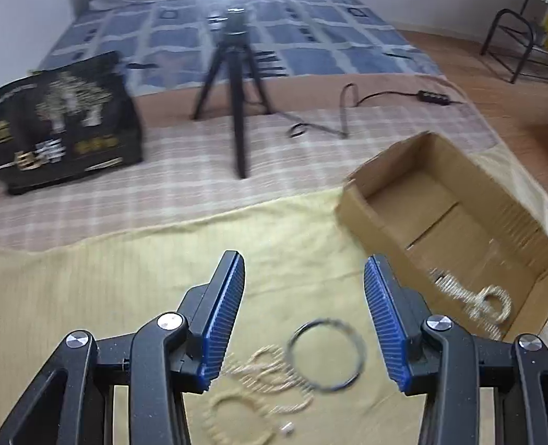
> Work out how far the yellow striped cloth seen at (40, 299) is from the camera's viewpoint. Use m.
0.276 metres
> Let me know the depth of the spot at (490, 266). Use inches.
12.7 inches
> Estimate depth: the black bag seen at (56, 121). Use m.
0.313 metres
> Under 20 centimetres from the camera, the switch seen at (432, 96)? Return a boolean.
false
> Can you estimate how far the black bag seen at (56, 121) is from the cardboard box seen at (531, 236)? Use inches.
23.7 inches
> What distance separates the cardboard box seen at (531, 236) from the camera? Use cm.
30.5 centimetres
